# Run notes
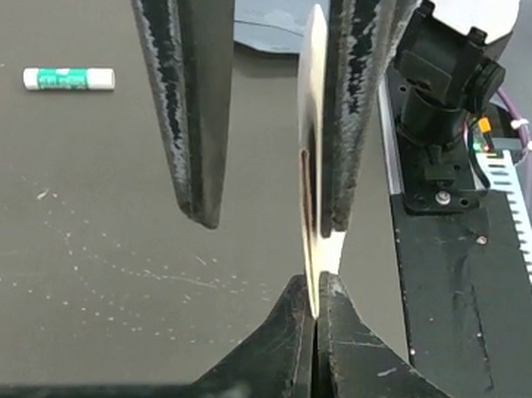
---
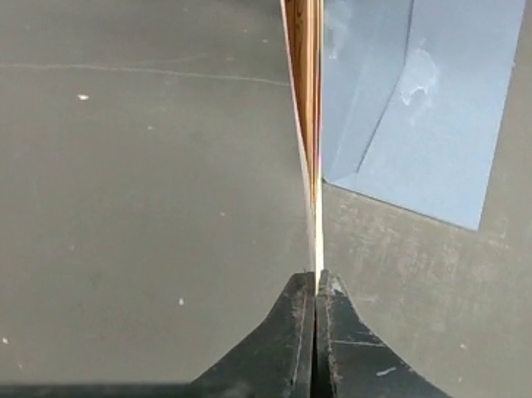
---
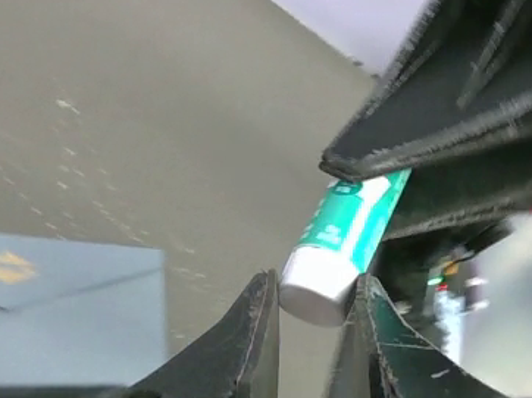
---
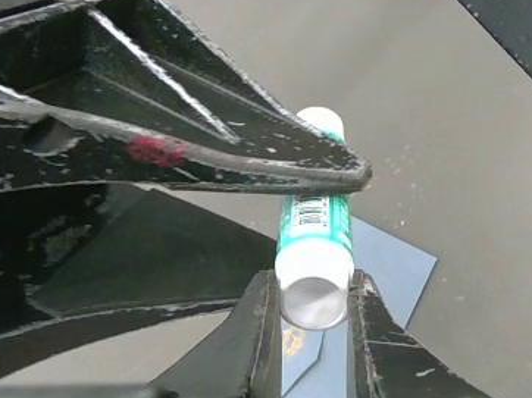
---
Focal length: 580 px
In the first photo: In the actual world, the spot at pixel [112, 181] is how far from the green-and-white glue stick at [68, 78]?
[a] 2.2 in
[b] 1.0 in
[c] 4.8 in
c

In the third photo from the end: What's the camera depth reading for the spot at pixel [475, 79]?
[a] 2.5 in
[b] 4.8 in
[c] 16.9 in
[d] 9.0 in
c

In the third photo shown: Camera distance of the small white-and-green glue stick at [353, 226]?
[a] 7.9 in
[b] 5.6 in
b

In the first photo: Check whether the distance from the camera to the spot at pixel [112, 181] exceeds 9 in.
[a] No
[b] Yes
b

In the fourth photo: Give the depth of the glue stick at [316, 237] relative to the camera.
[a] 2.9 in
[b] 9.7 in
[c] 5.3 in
c

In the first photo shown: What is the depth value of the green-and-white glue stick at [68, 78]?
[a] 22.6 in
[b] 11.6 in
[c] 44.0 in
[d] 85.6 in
a

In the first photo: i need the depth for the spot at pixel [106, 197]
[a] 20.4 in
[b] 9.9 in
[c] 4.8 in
a

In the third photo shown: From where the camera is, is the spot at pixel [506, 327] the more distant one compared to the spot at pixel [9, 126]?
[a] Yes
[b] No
a

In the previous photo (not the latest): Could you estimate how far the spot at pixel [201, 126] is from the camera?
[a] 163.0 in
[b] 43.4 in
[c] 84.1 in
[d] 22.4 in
d

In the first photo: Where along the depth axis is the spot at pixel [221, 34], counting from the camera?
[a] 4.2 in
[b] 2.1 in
a

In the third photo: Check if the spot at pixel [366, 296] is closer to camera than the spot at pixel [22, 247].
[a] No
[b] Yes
b

